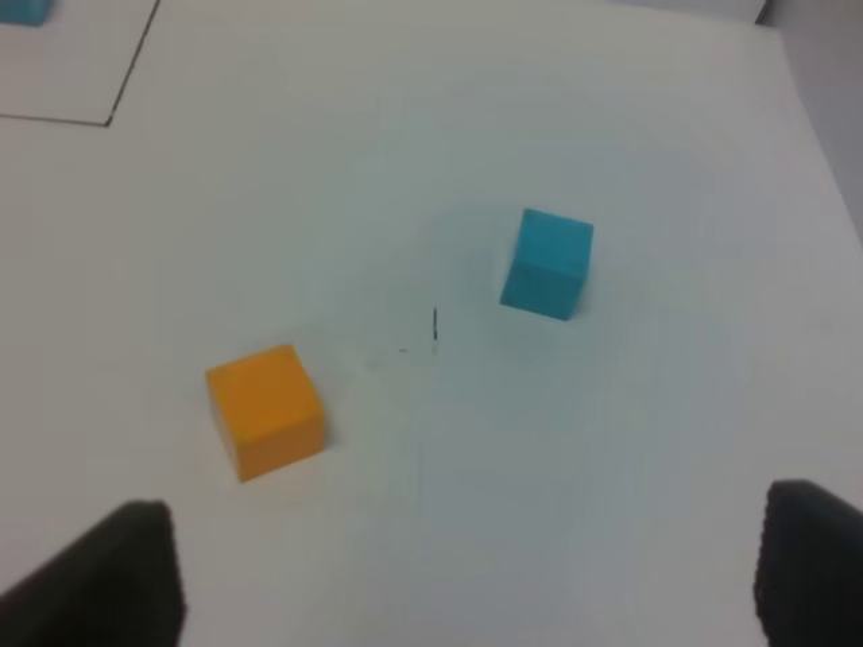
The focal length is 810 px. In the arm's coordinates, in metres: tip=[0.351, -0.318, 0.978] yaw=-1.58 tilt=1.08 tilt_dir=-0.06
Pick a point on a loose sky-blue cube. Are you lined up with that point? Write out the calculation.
Loose sky-blue cube: pixel (549, 263)
Spot straight below the gripper: below the image
Error right in the image ≈ 0.080 m
Error up in the image ≈ 0.249 m
Image right, in the arm's axes = (cos(yaw), sin(yaw)) = (cos(-1.58), sin(-1.58)) = (-0.009, -1.000)
Image up, in the arm's axes = (-sin(yaw), cos(yaw)) = (1.000, -0.009)
Move = error right × image right + error up × image up = 0.080 × (-0.009, -1.000) + 0.249 × (1.000, -0.009) = (0.248, -0.082) m
New position = tip + move = (0.351, -0.318) + (0.248, -0.082) = (0.599, -0.400) m
Distance to move = √(0.248² + (-0.082)²) = 0.261 m
Lined up (within 0.02 m)? 0.261 ≥ 0.02, so no
